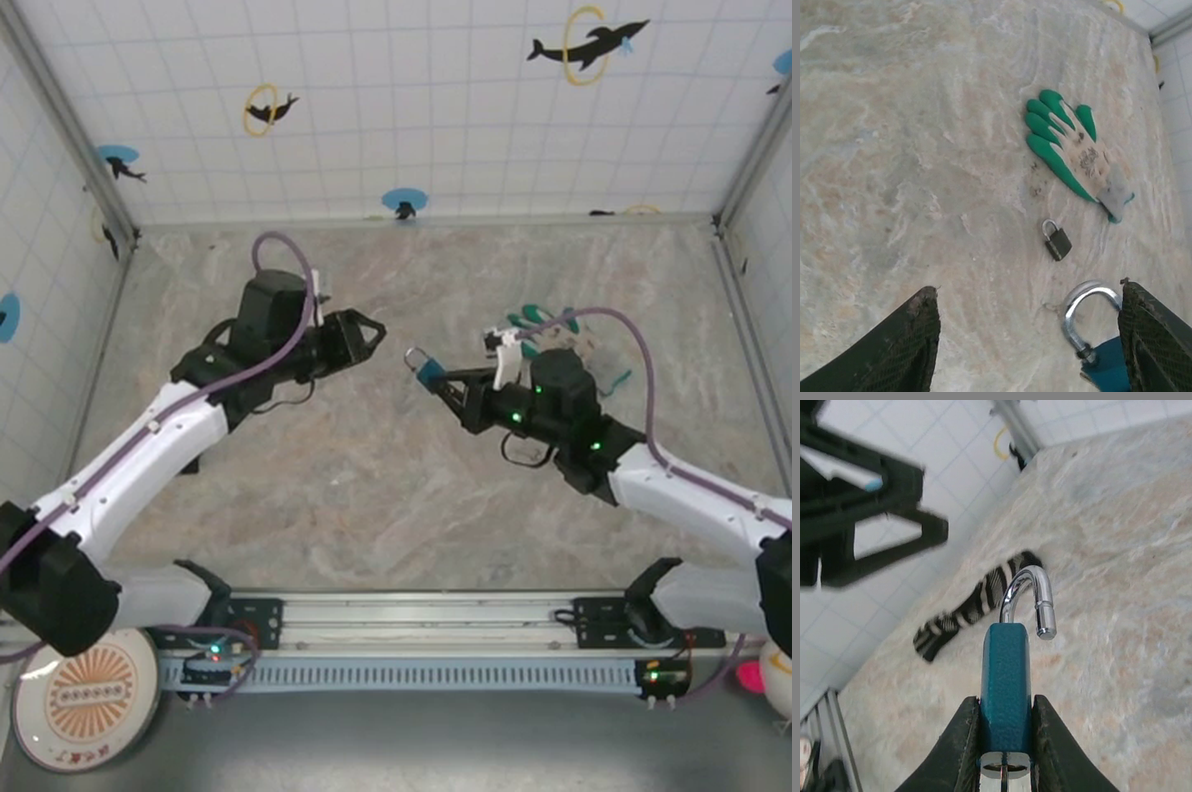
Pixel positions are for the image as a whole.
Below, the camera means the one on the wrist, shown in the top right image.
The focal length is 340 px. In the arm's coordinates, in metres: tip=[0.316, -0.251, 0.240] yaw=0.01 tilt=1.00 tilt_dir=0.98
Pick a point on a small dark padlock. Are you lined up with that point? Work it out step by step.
Small dark padlock: pixel (1056, 239)
Spot straight below the gripper: (835, 291)
Gap right in the image ≈ 0.235 m
Gap up in the image ≈ 0.058 m
Image right, in the arm's axes = (cos(yaw), sin(yaw)) = (cos(0.01), sin(0.01)) = (1.000, 0.010)
Image up, in the arm's axes = (-sin(yaw), cos(yaw)) = (-0.010, 1.000)
Move = gap right * image right + gap up * image up = 0.235 * (1.000, 0.010) + 0.058 * (-0.010, 1.000) = (0.234, 0.060) m
New position = tip + move = (0.316, -0.251) + (0.234, 0.060) = (0.550, -0.191) m
Length of the move = sqrt(0.234^2 + 0.060^2) = 0.242 m
Lined up (within 0.02 m)? 0.242 >= 0.02, so no
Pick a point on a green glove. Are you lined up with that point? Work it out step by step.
Green glove: pixel (1074, 155)
Spot straight below the gripper: (835, 291)
Gap right in the image ≈ 0.264 m
Gap up in the image ≈ 0.173 m
Image right, in the arm's axes = (cos(yaw), sin(yaw)) = (cos(0.01), sin(0.01)) = (1.000, 0.010)
Image up, in the arm's axes = (-sin(yaw), cos(yaw)) = (-0.010, 1.000)
Move = gap right * image right + gap up * image up = 0.264 * (1.000, 0.010) + 0.173 * (-0.010, 1.000) = (0.262, 0.176) m
New position = tip + move = (0.316, -0.251) + (0.262, 0.176) = (0.578, -0.075) m
Length of the move = sqrt(0.262^2 + 0.176^2) = 0.316 m
Lined up (within 0.02 m)? 0.316 >= 0.02, so no
